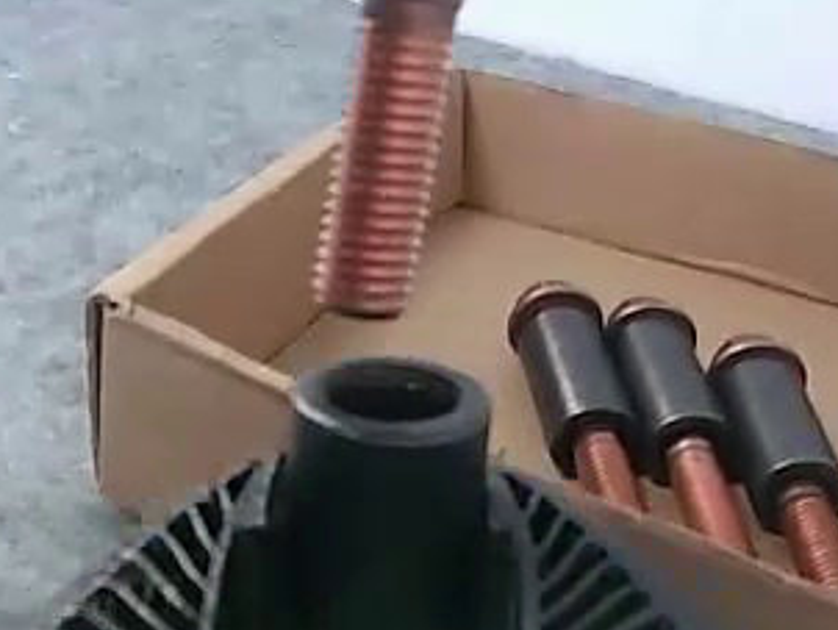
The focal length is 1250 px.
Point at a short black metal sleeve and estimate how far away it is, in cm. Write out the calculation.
Pixel: (556, 320)
Opposite edges: (530, 390), (611, 360)
Span in the image = √((611 − 530)² + (390 − 360)²) = 86 px
Physical span ≈ 1.7 cm
Distance = focal length × physical span ÷ span in the image = 1250 × 1.7 ÷ 86 = 24.7 cm
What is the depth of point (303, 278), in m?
0.273
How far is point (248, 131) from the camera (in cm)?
38.5
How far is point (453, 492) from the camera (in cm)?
11.1
